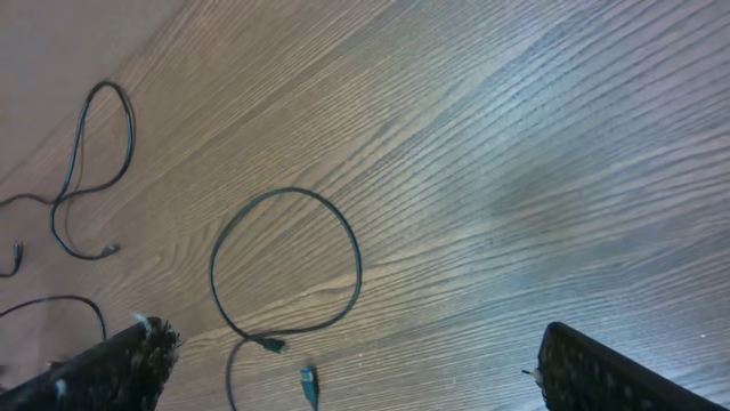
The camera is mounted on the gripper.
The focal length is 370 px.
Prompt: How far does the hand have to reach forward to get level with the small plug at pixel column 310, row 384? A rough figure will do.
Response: 9 inches forward.

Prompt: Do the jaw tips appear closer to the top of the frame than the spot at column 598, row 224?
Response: No.

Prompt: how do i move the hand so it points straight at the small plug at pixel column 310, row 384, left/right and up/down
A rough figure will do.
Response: Correction is 2 inches left and 11 inches down.

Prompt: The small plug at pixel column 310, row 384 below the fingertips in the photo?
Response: Yes.

